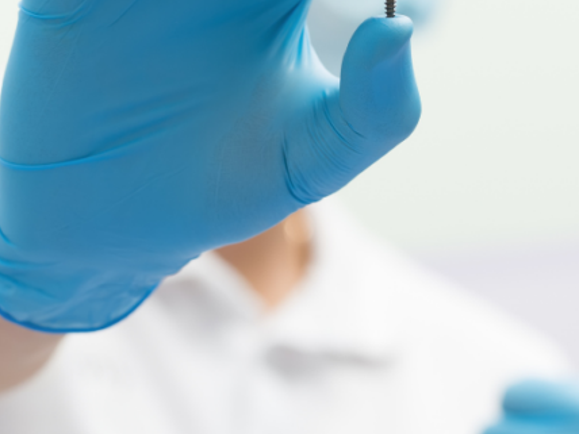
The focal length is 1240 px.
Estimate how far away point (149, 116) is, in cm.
47.1
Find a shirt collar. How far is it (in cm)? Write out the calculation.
Position in the image: (319, 302)
Opposite edges: (167, 285), (397, 302)
Span in the image = sqrt((397 - 167)^2 + (302 - 285)^2) = 231 px
Real span ≈ 16.3 cm
Distance = focal length * real span / span in the image = 1240 * 16.3 / 231 = 87.5 cm
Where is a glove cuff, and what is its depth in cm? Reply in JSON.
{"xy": [41, 277], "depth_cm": 49.4}
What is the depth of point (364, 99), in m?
0.433
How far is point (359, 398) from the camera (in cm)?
86.2
